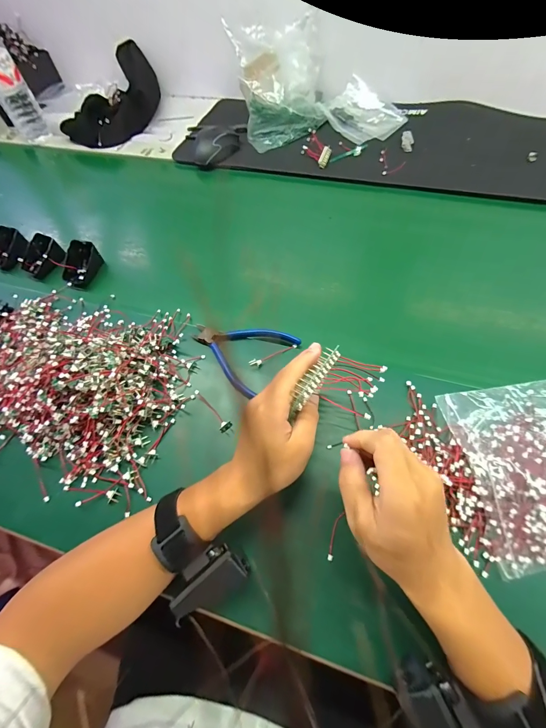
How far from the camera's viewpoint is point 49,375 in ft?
1.122

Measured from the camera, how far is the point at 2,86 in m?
0.680

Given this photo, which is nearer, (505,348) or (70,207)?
(505,348)

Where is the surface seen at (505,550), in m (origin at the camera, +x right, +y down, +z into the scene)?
(0.218, 0.174, 0.293)

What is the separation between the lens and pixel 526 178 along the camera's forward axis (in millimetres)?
563

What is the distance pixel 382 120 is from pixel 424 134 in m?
0.104

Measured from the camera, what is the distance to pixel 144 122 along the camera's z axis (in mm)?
765

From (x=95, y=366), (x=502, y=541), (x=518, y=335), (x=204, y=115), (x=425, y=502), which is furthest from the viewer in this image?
(x=204, y=115)

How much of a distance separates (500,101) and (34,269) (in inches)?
40.93

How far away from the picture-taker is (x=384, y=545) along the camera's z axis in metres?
0.220

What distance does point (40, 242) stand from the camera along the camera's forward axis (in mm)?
526

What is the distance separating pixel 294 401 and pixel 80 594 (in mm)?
253

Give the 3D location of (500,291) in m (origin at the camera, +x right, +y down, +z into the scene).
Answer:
(0.416, -0.133, 0.574)

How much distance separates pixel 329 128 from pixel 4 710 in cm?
96.1

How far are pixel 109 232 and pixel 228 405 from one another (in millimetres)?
923

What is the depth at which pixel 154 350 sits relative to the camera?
1.350 ft

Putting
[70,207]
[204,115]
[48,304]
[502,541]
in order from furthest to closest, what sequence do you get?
1. [70,207]
2. [204,115]
3. [48,304]
4. [502,541]

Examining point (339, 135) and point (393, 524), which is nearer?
point (393, 524)

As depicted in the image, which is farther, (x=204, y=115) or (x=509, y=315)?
(x=204, y=115)

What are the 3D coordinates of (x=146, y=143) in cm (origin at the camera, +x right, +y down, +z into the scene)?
(-29.4, -51.4, 73.2)

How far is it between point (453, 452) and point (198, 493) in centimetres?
25.9

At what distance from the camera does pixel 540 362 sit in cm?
52.2

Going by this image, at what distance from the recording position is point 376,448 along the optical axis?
22.3 cm
